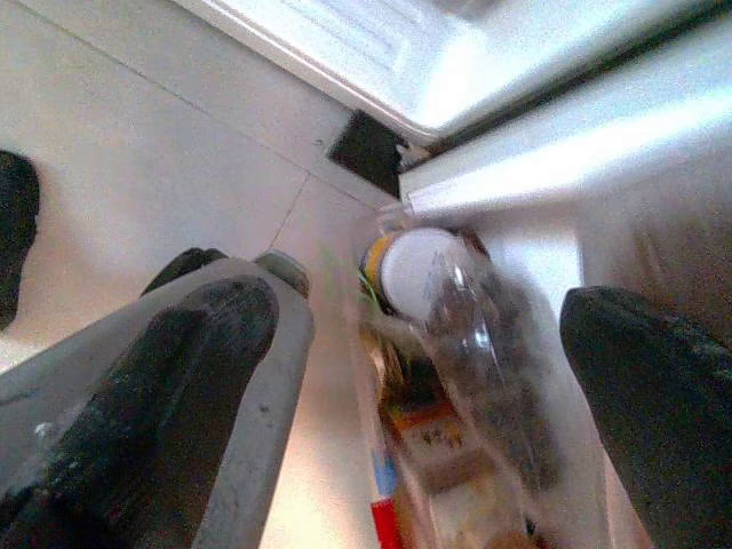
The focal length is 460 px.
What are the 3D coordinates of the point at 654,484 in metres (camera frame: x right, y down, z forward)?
(0.045, 0.034, 0.072)

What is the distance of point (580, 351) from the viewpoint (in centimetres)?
9.7

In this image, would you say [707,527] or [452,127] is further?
[452,127]

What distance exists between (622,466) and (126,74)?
0.578 metres

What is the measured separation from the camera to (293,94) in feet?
1.734

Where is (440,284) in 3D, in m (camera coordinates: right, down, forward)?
(0.058, 0.011, 0.362)

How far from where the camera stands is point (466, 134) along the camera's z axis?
0.409 meters

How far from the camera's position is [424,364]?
14.81 inches

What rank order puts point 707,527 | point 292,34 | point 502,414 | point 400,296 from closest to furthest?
point 707,527, point 502,414, point 400,296, point 292,34

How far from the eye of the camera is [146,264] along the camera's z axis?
0.531 metres

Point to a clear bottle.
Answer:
[468, 333]

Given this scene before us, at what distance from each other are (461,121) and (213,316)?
1.334ft

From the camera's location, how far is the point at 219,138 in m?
0.530

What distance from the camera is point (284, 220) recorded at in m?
0.556

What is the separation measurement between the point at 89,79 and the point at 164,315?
54.2 centimetres

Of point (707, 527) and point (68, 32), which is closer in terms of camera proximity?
point (707, 527)

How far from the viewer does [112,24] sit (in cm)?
49.4

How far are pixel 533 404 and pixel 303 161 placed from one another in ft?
1.229
